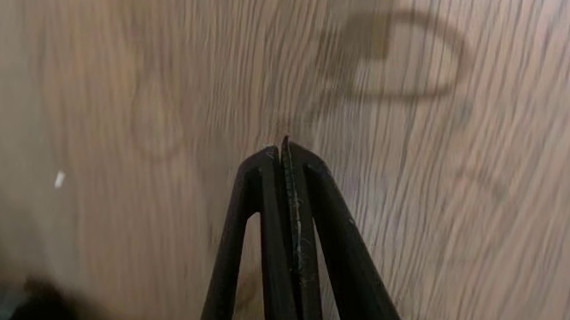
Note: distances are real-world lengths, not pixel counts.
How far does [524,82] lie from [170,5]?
0.742ft

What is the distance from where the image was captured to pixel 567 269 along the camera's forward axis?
39.5cm

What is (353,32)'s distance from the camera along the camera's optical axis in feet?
1.145

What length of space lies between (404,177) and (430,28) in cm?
10.1

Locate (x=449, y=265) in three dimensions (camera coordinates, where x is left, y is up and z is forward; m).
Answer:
(-0.117, -0.077, 0.412)

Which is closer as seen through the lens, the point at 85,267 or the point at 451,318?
the point at 451,318

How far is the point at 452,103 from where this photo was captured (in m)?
0.358

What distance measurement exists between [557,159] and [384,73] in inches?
4.77

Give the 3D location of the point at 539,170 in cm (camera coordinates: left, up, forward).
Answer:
(-16.0, -0.7, 36.7)

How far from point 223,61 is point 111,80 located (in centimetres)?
8.9

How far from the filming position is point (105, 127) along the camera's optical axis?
16.41 inches

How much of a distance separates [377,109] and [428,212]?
0.085 meters

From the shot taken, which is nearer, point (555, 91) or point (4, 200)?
point (555, 91)

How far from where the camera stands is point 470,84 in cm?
35.0

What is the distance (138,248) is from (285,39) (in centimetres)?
22.7

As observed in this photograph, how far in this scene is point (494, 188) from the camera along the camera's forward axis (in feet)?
1.240

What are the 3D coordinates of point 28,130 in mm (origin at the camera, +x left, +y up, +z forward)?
(211, 25, 433)

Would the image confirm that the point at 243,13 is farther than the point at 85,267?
No

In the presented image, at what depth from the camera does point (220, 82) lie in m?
0.380

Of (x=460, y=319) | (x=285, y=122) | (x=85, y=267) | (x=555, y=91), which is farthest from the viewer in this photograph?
(x=85, y=267)

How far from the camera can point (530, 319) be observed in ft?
1.377

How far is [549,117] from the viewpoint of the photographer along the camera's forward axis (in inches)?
13.81

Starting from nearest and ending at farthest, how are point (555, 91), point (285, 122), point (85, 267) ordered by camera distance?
point (555, 91)
point (285, 122)
point (85, 267)
